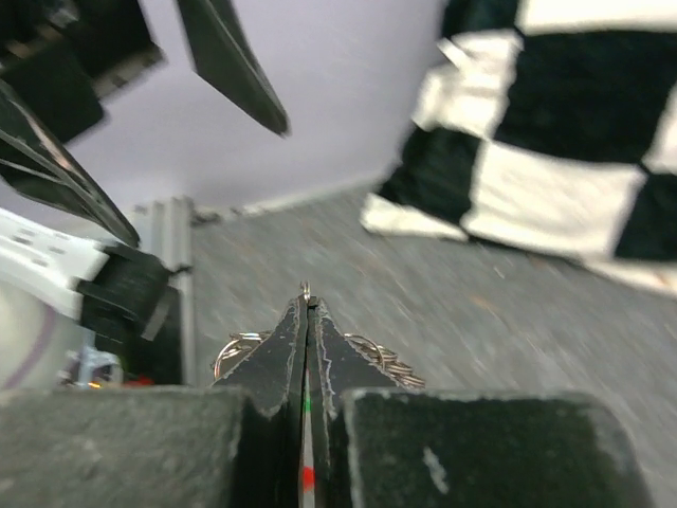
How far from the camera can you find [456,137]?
58.5cm

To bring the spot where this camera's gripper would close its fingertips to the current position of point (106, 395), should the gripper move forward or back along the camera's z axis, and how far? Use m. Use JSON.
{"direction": "back", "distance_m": 0.116}

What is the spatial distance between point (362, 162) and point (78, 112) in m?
0.597

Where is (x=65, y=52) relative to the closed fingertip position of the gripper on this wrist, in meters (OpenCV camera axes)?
(-0.112, -0.108, 0.048)

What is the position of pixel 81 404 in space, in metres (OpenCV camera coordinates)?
(-0.019, 0.011, 0.033)

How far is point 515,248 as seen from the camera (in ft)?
1.949

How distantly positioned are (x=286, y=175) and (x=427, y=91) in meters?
0.270

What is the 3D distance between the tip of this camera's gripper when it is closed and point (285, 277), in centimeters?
44.7

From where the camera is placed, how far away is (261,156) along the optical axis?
0.727 metres

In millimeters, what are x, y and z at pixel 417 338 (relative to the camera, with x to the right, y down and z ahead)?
(86, 93, 509)

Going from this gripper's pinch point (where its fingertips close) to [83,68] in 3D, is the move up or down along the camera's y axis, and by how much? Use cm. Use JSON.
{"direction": "up", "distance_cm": 10.5}

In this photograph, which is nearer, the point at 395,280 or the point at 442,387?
the point at 442,387

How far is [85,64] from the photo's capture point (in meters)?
0.216

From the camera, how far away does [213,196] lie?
0.751 metres

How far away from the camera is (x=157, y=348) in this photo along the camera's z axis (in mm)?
479

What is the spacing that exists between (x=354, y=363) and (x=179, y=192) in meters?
0.701

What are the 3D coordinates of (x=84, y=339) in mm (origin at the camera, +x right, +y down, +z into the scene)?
(-312, 104, 540)

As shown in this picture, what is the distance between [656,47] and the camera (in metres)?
0.447

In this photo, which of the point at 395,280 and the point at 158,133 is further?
the point at 158,133

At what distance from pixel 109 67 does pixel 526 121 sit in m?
0.433

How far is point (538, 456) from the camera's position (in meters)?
0.032

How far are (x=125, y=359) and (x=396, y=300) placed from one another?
0.304 metres

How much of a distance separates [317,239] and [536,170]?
28.5 centimetres

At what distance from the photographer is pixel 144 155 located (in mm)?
676

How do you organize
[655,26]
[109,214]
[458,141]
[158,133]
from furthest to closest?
[158,133]
[458,141]
[655,26]
[109,214]

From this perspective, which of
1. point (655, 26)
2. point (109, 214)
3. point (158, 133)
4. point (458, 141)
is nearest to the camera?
point (109, 214)
